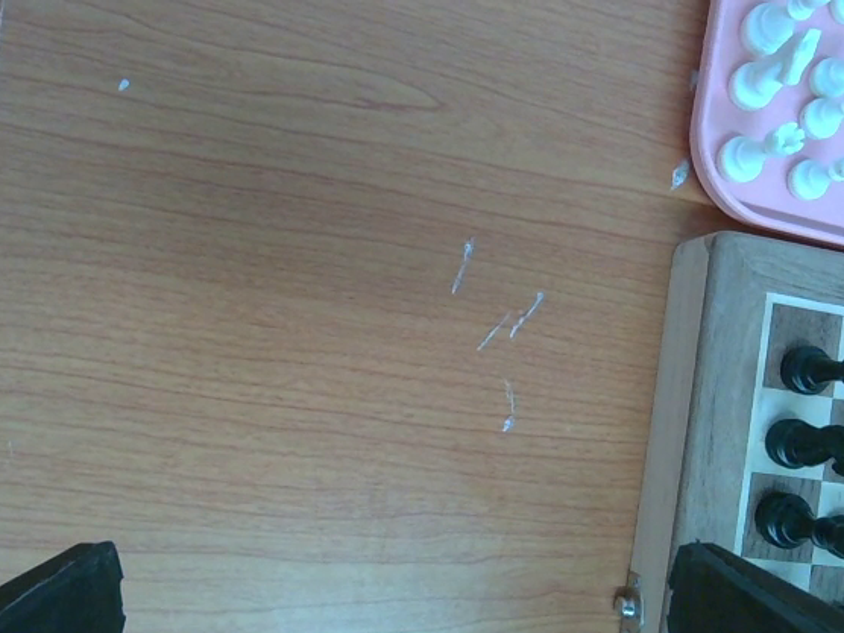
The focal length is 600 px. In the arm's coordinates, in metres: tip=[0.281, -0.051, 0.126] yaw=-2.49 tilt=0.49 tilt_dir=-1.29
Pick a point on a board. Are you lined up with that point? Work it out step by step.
Board: pixel (750, 296)
Where the gripper would land: (334, 472)
Error right in the image ≈ 0.145 m
Error up in the image ≈ 0.062 m
Image right, in the arm's axes = (cos(yaw), sin(yaw)) = (cos(-2.49), sin(-2.49)) = (-0.795, -0.606)
Image up, in the arm's axes = (-sin(yaw), cos(yaw)) = (0.606, -0.795)
Move = error right × image right + error up × image up = 0.145 × (-0.795, -0.606) + 0.062 × (0.606, -0.795) = (-0.078, -0.137) m
New position = tip + move = (0.281, -0.051) + (-0.078, -0.137) = (0.203, -0.188) m
Length of the move = √((-0.078)² + (-0.137)²) = 0.158 m
Lined up (within 0.02 m)? 0.158 ≥ 0.02, so no
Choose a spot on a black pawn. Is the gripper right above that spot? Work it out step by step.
Black pawn: pixel (808, 368)
Where the gripper would land: (334, 472)
Error right in the image ≈ 0.162 m
Error up in the image ≈ 0.036 m
Image right, in the arm's axes = (cos(yaw), sin(yaw)) = (cos(-2.49), sin(-2.49)) = (-0.795, -0.606)
Image up, in the arm's axes = (-sin(yaw), cos(yaw)) = (0.606, -0.795)
Move = error right × image right + error up × image up = 0.162 × (-0.795, -0.606) + 0.036 × (0.606, -0.795) = (-0.107, -0.127) m
New position = tip + move = (0.281, -0.051) + (-0.107, -0.127) = (0.174, -0.178) m
Length of the move = √((-0.107)² + (-0.127)²) = 0.166 m
Lined up (within 0.02 m)? 0.166 ≥ 0.02, so no
